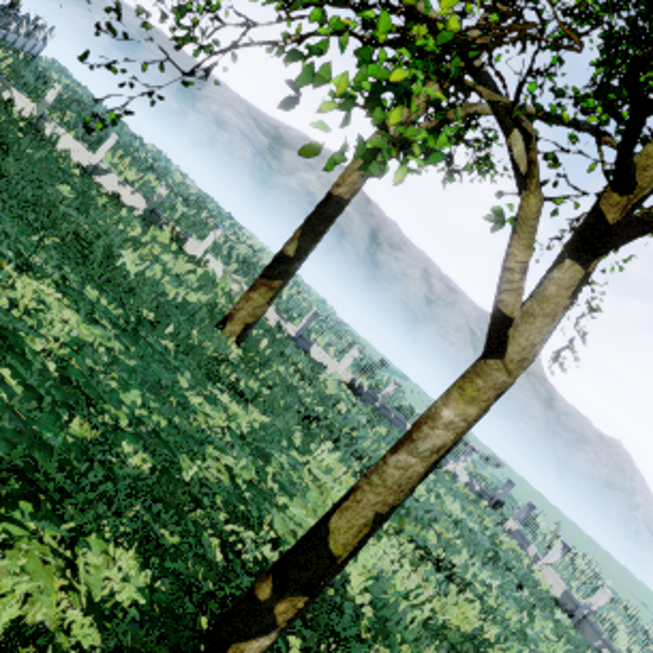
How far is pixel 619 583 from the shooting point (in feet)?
228

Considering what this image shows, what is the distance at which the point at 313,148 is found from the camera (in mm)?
4974

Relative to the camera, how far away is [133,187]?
33.9 m

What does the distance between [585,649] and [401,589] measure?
14.0 meters

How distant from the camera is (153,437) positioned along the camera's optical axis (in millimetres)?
14101

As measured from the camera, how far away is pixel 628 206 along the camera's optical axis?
33.4 ft

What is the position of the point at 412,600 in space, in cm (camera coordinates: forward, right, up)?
(1880, 208, -706)

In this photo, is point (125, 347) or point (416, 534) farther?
point (416, 534)

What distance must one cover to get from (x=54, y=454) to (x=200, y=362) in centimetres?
983

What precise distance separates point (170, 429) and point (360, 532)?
6473 millimetres

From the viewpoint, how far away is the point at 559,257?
407 inches

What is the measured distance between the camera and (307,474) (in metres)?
20.2

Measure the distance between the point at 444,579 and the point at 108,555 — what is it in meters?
13.4

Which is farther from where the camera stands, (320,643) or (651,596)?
(651,596)

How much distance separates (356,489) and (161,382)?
8224mm

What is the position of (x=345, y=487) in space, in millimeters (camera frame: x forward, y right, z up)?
(20586, 420, -4610)

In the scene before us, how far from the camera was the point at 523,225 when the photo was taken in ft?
33.8

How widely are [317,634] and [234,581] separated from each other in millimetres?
1762

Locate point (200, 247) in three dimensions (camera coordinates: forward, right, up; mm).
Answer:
(32079, -6179, 3857)

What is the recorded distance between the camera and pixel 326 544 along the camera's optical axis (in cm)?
1002

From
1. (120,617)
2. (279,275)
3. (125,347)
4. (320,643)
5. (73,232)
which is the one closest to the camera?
(120,617)

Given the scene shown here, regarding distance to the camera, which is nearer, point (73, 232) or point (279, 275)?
point (73, 232)

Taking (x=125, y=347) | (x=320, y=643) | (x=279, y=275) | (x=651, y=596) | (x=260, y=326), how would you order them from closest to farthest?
1. (x=320, y=643)
2. (x=125, y=347)
3. (x=279, y=275)
4. (x=260, y=326)
5. (x=651, y=596)
